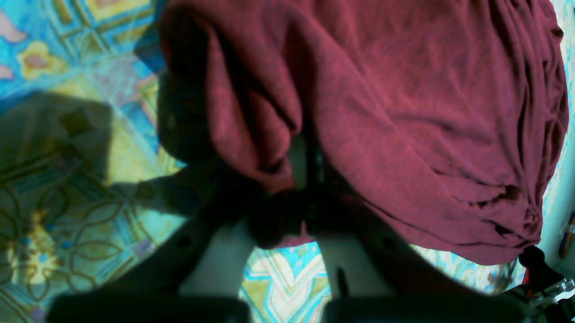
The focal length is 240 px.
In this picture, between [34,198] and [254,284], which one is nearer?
[34,198]

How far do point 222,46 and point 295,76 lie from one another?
0.034 m

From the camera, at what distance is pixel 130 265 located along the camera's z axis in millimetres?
101

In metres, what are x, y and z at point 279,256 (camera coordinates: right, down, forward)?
(-0.008, 0.055, 0.145)

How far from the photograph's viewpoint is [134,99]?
90 mm

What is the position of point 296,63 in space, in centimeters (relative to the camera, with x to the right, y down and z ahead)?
(0.2, -4.5, 10.9)

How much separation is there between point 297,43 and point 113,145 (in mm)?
84

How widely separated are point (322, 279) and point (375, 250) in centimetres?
12.4

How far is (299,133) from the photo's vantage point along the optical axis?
0.373 ft

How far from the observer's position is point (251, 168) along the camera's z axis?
10.1 centimetres

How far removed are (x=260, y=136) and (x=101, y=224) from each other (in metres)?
0.070

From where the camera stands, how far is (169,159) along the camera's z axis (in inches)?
3.97

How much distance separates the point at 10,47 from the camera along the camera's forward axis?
2.82 inches

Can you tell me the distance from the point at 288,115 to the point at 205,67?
3.7 centimetres

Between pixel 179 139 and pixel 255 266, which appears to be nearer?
pixel 179 139

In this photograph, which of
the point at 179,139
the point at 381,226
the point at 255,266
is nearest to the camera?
the point at 381,226

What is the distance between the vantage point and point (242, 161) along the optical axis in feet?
0.326

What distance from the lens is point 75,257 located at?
0.090 metres

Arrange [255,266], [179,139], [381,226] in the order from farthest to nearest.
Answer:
1. [255,266]
2. [179,139]
3. [381,226]

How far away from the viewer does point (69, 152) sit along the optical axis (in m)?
0.084

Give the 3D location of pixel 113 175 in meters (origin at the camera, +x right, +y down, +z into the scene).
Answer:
(-0.067, 0.004, 0.092)

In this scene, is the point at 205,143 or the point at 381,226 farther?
the point at 205,143

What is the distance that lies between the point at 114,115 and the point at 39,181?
3.2 centimetres
